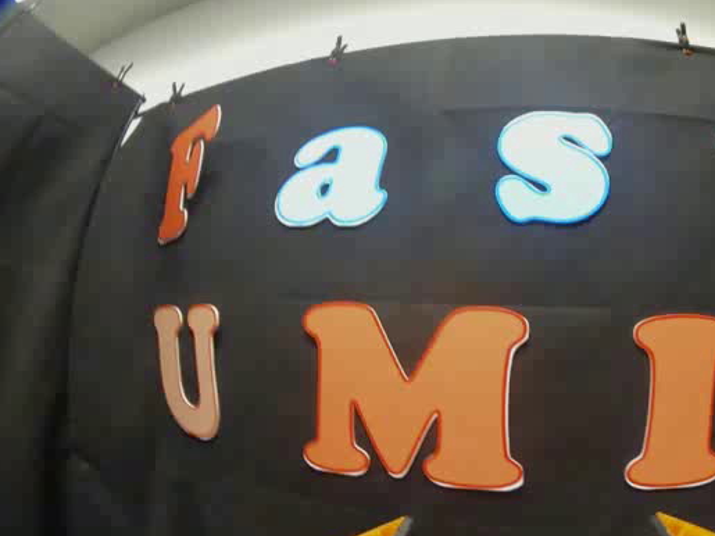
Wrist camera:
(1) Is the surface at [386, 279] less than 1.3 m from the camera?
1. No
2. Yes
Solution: 2. Yes
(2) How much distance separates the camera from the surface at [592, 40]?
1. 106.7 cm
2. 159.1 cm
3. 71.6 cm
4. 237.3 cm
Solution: 3. 71.6 cm
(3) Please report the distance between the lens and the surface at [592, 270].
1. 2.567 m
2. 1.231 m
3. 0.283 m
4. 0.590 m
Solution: 4. 0.590 m
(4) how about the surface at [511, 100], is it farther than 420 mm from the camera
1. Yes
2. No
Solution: 1. Yes
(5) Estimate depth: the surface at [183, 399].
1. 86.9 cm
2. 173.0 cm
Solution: 1. 86.9 cm
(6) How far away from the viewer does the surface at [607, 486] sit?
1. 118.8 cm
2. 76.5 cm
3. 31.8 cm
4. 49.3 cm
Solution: 4. 49.3 cm
